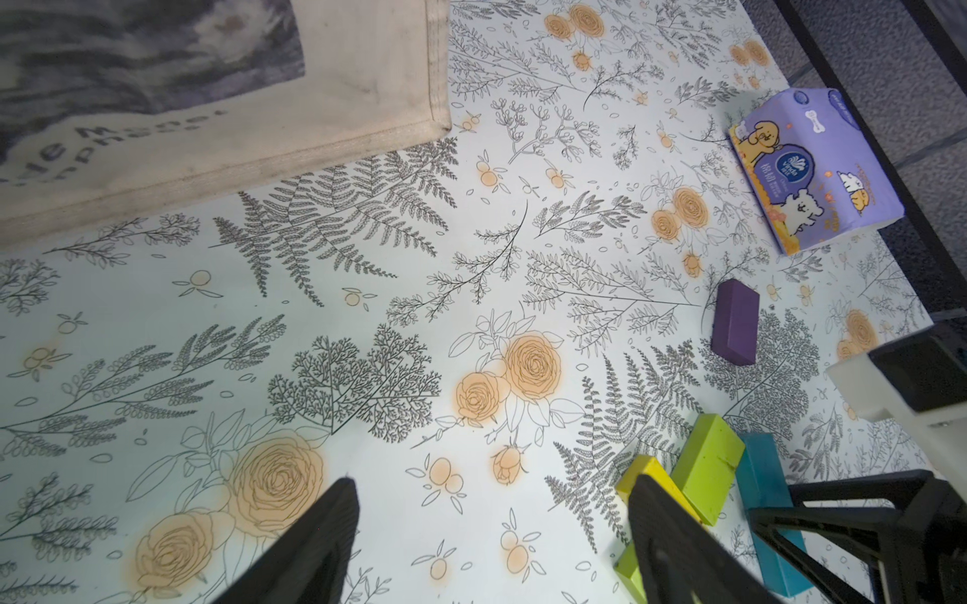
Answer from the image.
Find the gripper-frame vertical offset from the pointing axis to the purple tissue pack at (821, 185).
[1] 38 millimetres down
[2] 38 millimetres up
[2]
For alignment with the purple tissue pack at (821, 185), is a rightward move of the end effector required?
[1] No
[2] Yes
[2]
How far ahead of your fingertips is the purple tissue pack at (821, 185), counting only the way the gripper faces?
[1] 959 millimetres
[2] 243 millimetres
[3] 483 millimetres
[4] 1905 millimetres
[2]
